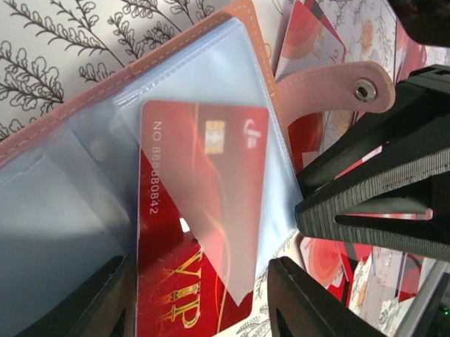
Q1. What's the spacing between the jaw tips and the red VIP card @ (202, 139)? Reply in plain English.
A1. Close to 4.1 centimeters.

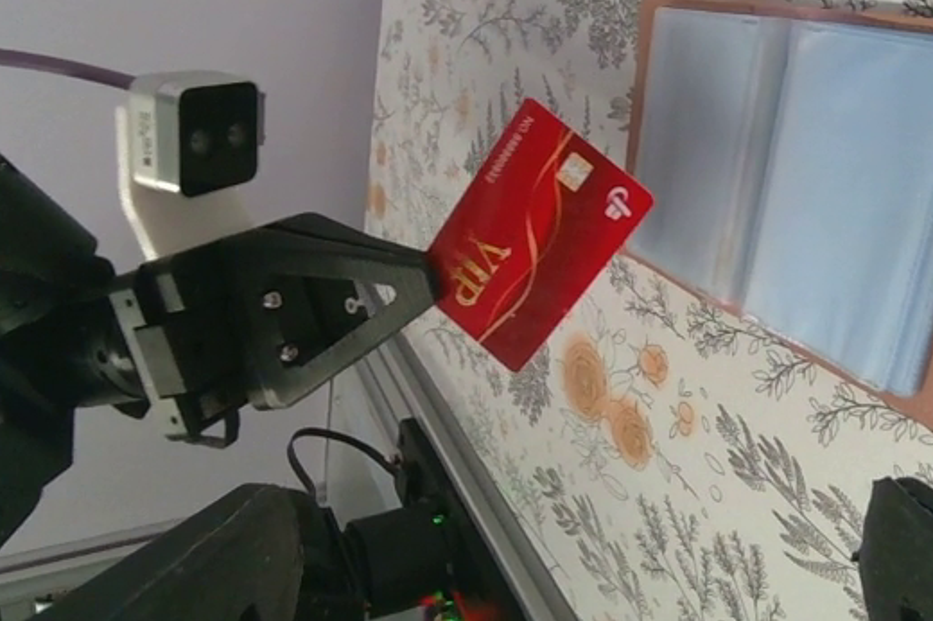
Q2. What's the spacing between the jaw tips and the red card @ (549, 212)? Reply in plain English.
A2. Close to 16.3 centimeters.

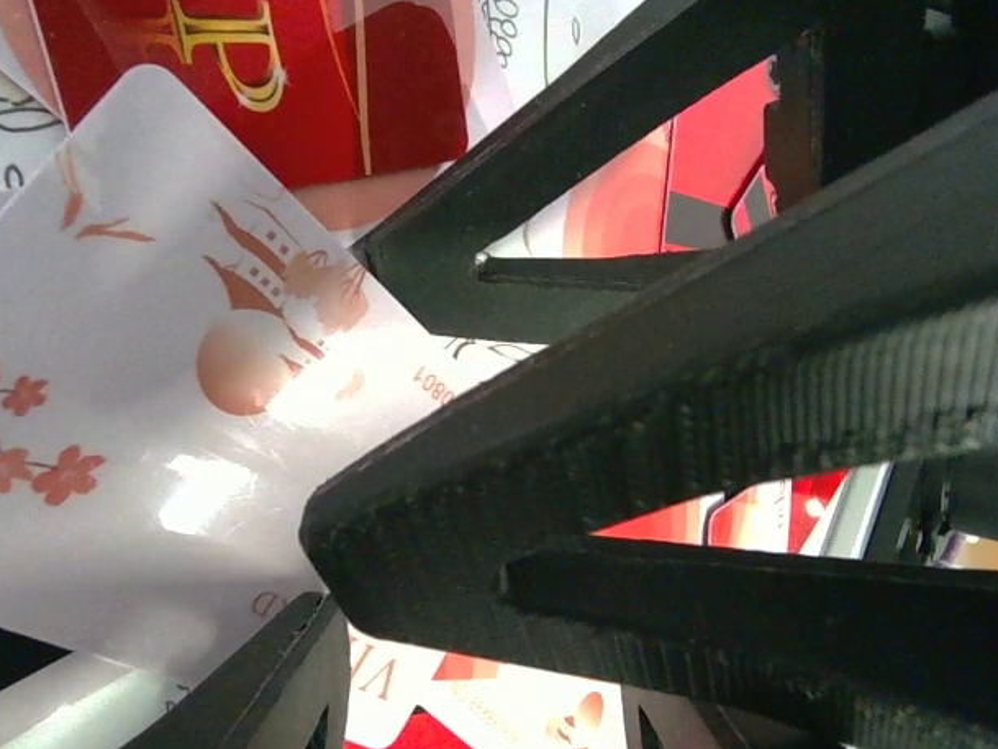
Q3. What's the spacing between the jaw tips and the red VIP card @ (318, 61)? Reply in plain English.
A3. Close to 7.6 centimeters.

